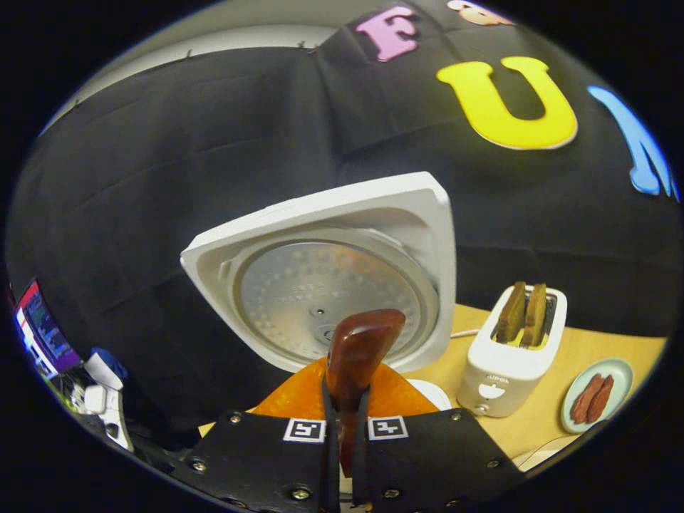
Work out how far the spot at pixel x=446, y=162 is from the camera's viewpoint.
=> about 19.0 inches
Of the white toaster located at x=513, y=355 and the spot at pixel x=367, y=275, is the latter farther from the camera? True or false?
=> false
depth of the spot at pixel x=395, y=237
=> about 5.9 inches
the depth at the spot at pixel x=356, y=280?
=> about 6.6 inches
What's the depth to the spot at pixel x=208, y=352?
=> about 30.0 inches
How far would I have to move to get from the spot at pixel x=345, y=88 to the white toaster located at x=513, y=355 in a straight line?
=> about 34.0 inches
